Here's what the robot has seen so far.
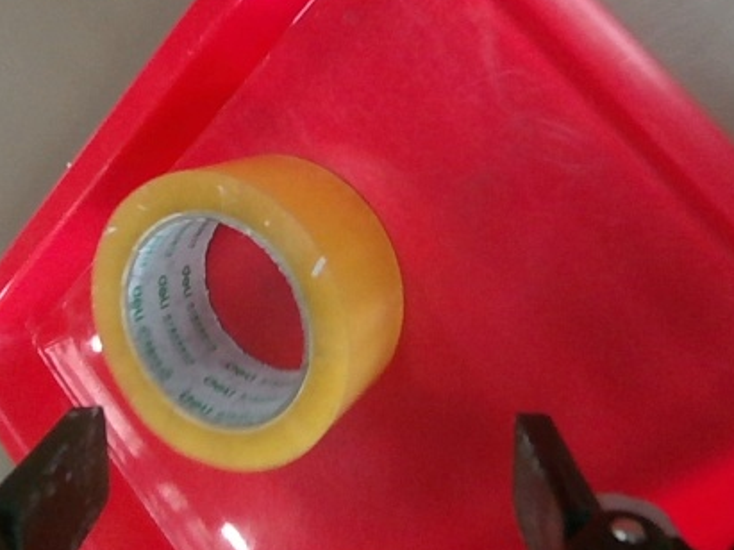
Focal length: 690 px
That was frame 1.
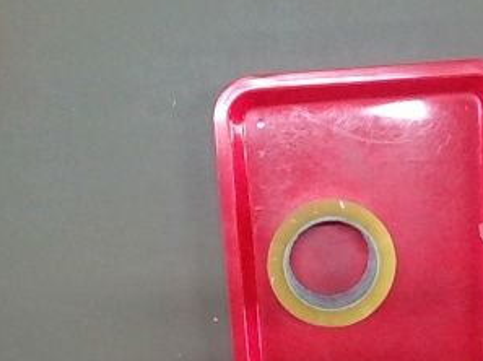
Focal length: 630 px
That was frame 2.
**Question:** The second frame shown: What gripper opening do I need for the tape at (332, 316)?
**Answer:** 109 mm

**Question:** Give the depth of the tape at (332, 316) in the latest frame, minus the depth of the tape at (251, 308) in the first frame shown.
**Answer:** 248 mm

